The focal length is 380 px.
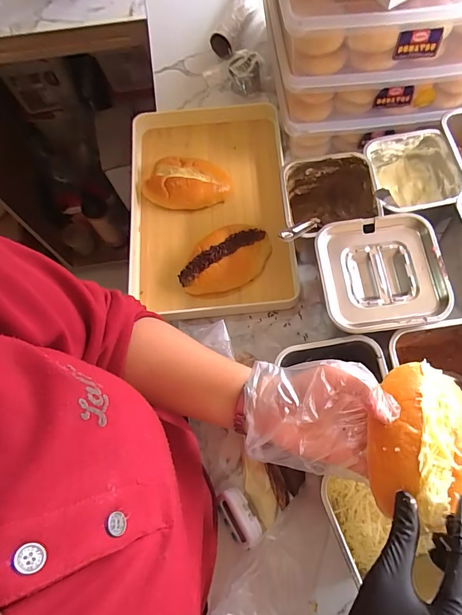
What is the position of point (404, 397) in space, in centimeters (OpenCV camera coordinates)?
(13.8, 7.3, 27.3)

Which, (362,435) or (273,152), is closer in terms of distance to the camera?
(362,435)

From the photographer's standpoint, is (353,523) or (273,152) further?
(273,152)

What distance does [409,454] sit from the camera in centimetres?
24.8

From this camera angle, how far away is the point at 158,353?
362 mm

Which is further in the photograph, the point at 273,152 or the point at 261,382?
the point at 273,152

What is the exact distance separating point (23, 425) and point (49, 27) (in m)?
0.85

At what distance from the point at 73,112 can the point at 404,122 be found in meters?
1.07

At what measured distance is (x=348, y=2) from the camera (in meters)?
0.45

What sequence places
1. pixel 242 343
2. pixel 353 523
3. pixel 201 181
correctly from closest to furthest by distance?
pixel 353 523, pixel 242 343, pixel 201 181

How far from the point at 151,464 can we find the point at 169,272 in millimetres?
353

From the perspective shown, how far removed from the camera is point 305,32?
0.45 m

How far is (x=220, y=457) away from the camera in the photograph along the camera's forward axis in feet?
1.49

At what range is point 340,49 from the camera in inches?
18.61

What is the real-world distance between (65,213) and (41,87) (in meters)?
0.35

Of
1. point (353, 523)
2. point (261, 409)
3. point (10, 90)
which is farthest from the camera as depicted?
point (10, 90)

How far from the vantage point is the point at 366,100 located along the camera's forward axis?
524 millimetres

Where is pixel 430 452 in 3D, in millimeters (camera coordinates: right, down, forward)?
(145, 107, 245)

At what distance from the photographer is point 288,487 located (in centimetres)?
41.6

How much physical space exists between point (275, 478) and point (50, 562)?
0.29m

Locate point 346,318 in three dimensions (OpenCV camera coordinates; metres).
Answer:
(0.127, 0.016, 0.393)

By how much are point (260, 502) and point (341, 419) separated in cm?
17.3

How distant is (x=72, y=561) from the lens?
181 millimetres
